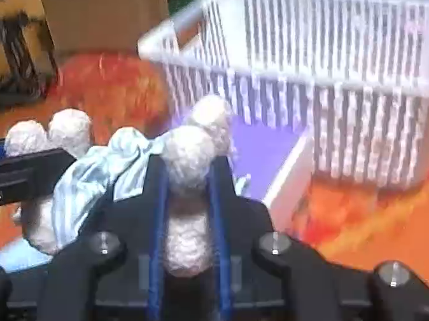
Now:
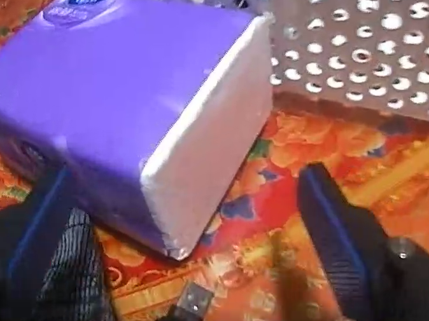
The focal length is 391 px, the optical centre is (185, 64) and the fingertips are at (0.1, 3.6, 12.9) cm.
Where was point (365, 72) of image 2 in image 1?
[364, 163]
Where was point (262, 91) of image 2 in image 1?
[306, 177]
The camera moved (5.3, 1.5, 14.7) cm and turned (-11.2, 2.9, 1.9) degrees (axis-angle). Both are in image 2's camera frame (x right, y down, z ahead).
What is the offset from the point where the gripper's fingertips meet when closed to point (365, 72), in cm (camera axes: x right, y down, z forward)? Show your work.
Match in image 1: (364, 163)
Lens distortion: too large to triangulate
Depth ≈ 18.0 cm
Right of the camera ≈ 9.0 cm
Down from the camera ≈ 0.4 cm
From the fingertips = (right, down, depth) − fingertips = (9.0, 0.4, 18.0) − (0.1, 3.6, 12.9) = (8.9, -3.2, 5.1) cm
Would closing now pinch that exact spot? no
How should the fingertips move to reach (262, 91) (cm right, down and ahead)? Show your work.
Match in image 1: (306, 177)
Lens distortion: too large to triangulate
Depth ≈ 18.6 cm
Right of the camera = (x − centre x) × depth / focal length = (262 − 185) × 18.6 / 391 = 3.7 cm
Down from the camera = (y − centre y) × depth / focal length = (91 − 64) × 18.6 / 391 = 1.3 cm
From the fingertips = (right, down, depth) − fingertips = (3.7, 1.3, 18.6) − (0.1, 3.6, 12.9) = (3.6, -2.3, 5.7) cm
Would closing now pinch that exact spot? no
